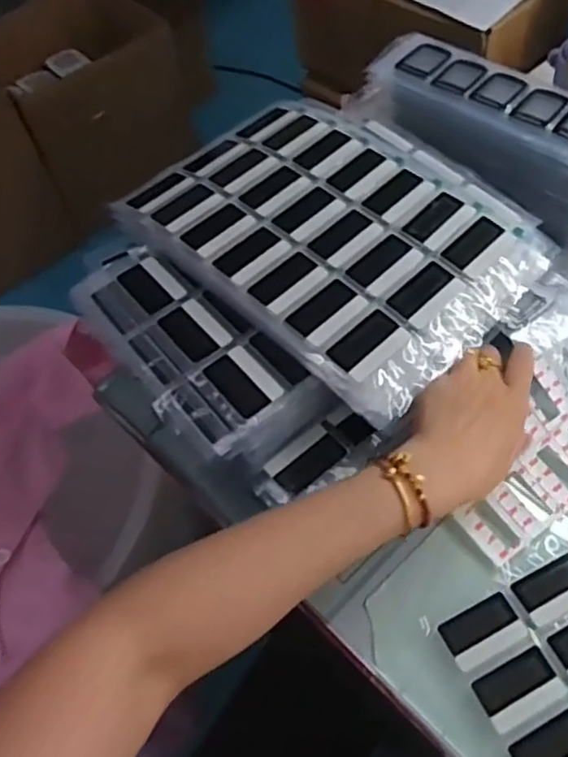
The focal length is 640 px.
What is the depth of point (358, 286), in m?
0.506
